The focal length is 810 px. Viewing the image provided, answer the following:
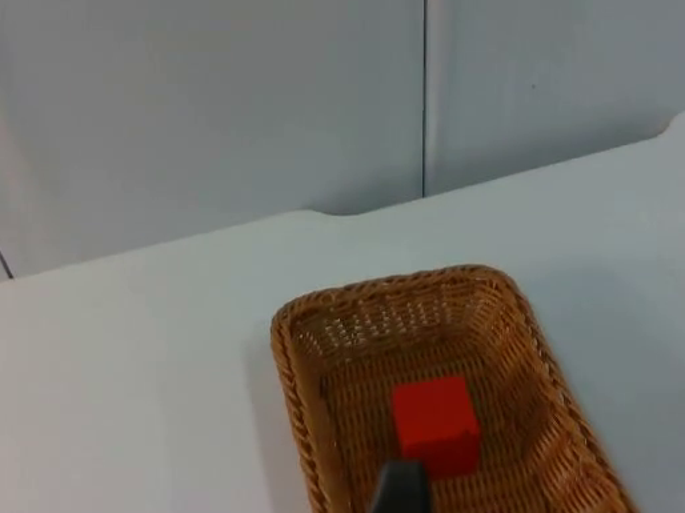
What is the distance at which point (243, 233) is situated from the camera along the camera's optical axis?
777mm

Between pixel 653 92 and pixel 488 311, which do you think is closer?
pixel 488 311

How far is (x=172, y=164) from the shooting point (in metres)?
0.723

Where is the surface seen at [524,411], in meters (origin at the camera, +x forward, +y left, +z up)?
(0.572, -0.129, -0.109)

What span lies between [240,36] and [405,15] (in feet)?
0.460

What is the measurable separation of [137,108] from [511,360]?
14.12 inches

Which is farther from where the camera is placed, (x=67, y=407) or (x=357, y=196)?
(x=357, y=196)

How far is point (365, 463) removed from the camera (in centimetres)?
56.5

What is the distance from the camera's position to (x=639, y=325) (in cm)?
66.6

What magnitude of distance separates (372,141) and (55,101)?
280 millimetres

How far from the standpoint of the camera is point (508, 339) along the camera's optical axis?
60.5cm

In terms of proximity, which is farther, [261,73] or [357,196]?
[357,196]

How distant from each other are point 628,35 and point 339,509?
53.8 centimetres

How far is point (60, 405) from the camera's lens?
0.638 m

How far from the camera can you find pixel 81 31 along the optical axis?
62.1cm

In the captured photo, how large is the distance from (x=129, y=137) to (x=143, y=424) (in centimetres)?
23.9

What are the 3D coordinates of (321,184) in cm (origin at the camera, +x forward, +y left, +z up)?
(79.1, 2.0, 6.9)

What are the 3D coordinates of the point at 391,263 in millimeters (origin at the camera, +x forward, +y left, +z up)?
(737, -44, -6)

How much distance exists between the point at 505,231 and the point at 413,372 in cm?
20.3

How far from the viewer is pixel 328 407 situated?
60.2 cm

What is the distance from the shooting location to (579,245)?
0.740 m

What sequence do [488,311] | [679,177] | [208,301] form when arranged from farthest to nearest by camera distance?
1. [679,177]
2. [208,301]
3. [488,311]

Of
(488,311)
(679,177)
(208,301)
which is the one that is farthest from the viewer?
(679,177)
